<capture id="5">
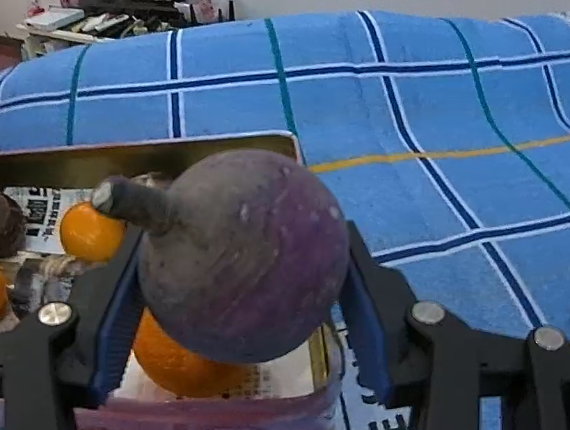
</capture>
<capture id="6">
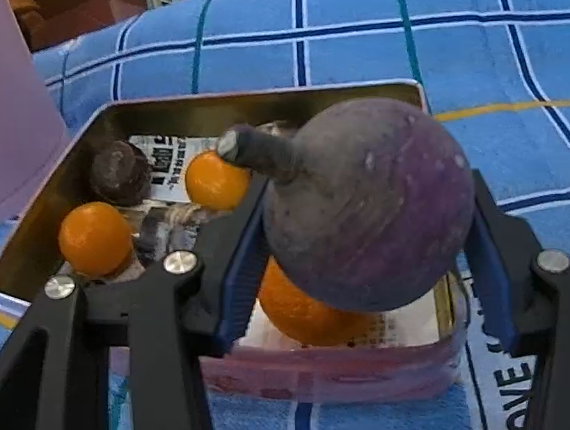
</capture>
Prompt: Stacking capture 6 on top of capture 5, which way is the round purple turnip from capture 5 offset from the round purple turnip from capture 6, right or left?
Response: left

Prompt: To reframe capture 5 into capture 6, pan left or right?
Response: left

